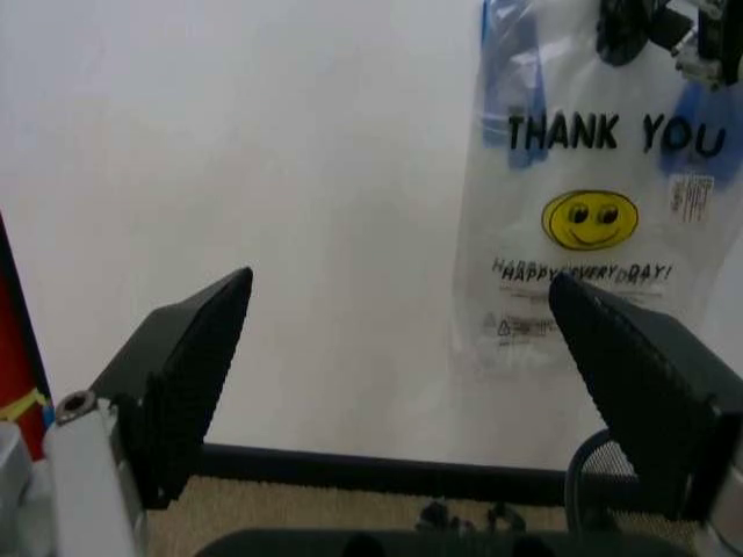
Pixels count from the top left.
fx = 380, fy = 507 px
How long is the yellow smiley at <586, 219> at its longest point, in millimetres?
About 118 mm
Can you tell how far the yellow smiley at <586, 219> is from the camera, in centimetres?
About 47.6 cm
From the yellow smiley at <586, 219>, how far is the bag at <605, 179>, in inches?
About 1.6 in
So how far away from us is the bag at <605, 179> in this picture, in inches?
About 18.1 in
